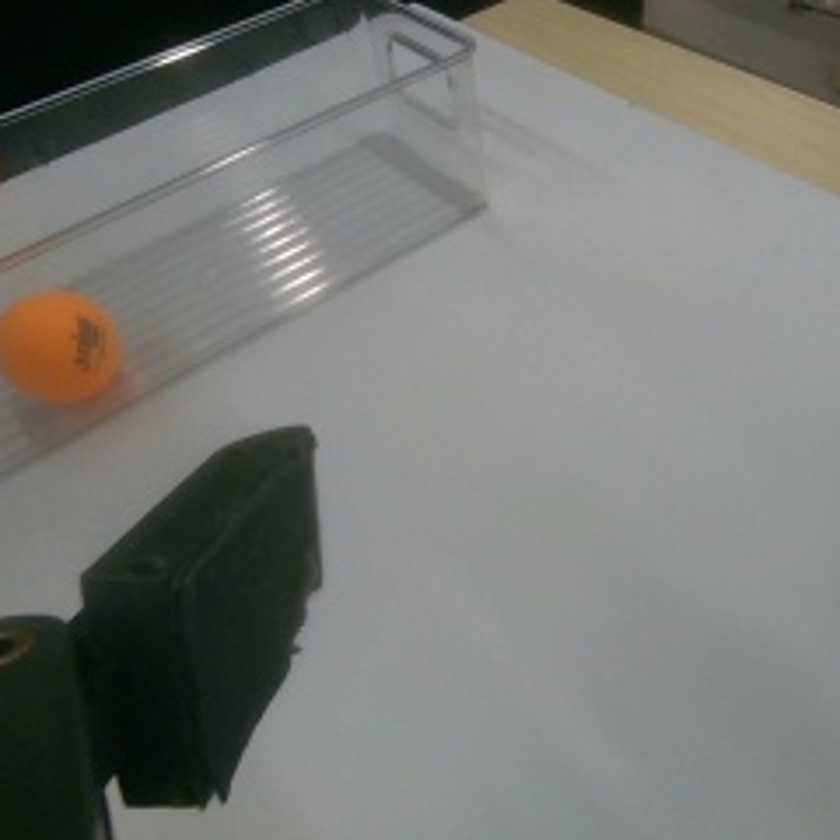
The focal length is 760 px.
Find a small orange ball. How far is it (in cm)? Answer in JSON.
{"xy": [54, 341], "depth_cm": 26.2}
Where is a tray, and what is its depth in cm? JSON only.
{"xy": [204, 187], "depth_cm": 26.0}
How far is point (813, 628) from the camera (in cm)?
21.5
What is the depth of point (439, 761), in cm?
19.9
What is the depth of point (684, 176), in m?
0.357
